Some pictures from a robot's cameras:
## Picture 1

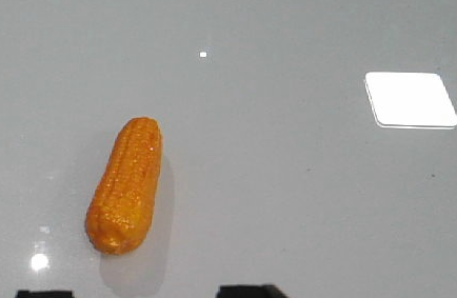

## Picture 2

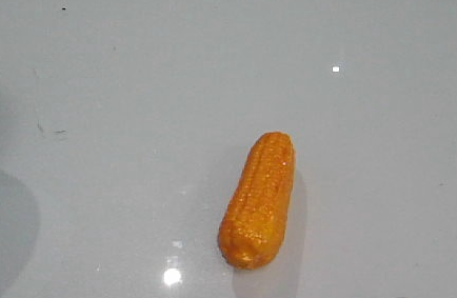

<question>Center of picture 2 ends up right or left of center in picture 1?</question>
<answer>left</answer>
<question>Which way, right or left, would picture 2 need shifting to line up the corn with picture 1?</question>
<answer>left</answer>
